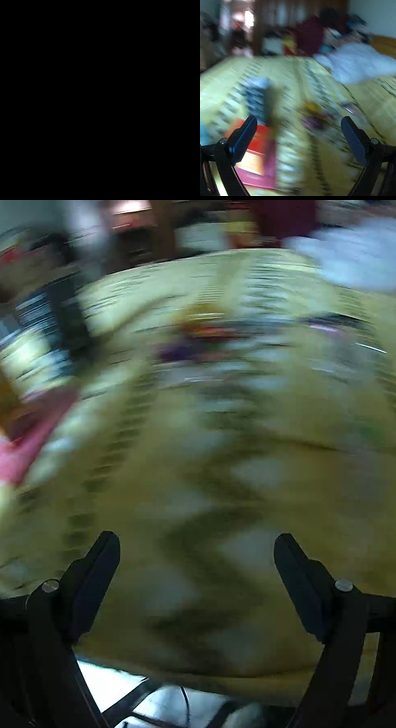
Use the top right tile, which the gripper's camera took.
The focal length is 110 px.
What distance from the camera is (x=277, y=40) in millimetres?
1622

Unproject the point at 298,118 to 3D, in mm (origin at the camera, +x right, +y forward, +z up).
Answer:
(0, 487, -91)

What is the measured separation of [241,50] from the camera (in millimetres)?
2974

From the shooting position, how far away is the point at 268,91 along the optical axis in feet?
1.22

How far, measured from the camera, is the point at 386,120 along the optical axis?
1.527 ft

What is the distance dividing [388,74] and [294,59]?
1.01 m

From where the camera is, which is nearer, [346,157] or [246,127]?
[246,127]

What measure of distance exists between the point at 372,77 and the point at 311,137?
0.76 m

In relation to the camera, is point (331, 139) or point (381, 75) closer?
point (331, 139)

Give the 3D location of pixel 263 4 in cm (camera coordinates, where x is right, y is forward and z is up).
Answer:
(-64.5, 143.5, 169.7)

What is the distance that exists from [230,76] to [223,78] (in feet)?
0.20

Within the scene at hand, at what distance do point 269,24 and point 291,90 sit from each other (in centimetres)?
169.9

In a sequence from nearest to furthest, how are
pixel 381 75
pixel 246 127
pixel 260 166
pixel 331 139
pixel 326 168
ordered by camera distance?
pixel 246 127 → pixel 260 166 → pixel 326 168 → pixel 331 139 → pixel 381 75

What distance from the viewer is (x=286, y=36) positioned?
1.55 meters

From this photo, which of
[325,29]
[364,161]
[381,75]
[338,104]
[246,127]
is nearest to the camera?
[364,161]

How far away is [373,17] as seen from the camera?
3.371 ft

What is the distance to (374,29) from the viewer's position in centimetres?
108.6

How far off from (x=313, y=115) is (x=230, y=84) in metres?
0.56

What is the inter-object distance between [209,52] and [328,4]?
2.27 meters

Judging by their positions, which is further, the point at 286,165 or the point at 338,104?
the point at 338,104

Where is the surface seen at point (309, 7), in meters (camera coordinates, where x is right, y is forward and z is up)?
(0.221, 1.564, 1.662)

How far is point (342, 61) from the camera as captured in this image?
0.88 metres

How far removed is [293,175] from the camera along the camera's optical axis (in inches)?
10.83
